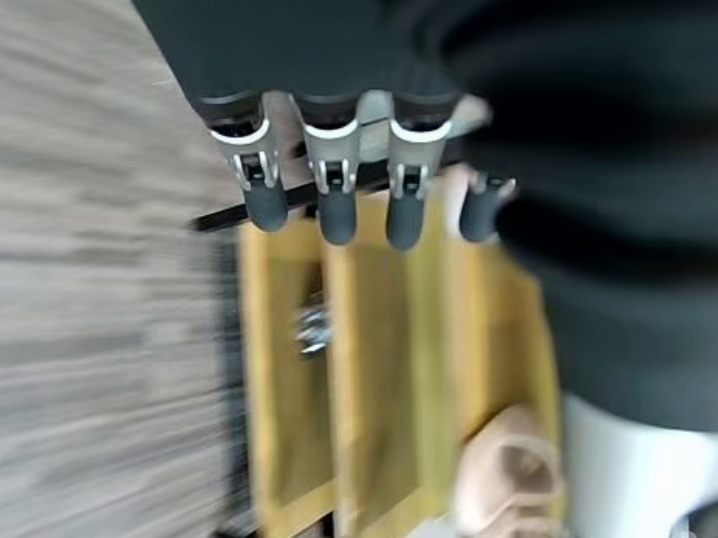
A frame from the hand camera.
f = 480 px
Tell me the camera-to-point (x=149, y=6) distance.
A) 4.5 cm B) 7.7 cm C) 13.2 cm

B)

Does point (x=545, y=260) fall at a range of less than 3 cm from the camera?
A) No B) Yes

A)

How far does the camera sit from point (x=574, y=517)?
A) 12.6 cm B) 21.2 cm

A)

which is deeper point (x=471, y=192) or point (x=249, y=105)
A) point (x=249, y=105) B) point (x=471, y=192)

B)

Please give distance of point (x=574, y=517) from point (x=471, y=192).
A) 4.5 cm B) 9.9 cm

B)

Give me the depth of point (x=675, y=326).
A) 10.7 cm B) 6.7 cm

B)

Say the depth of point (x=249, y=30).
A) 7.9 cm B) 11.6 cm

A)

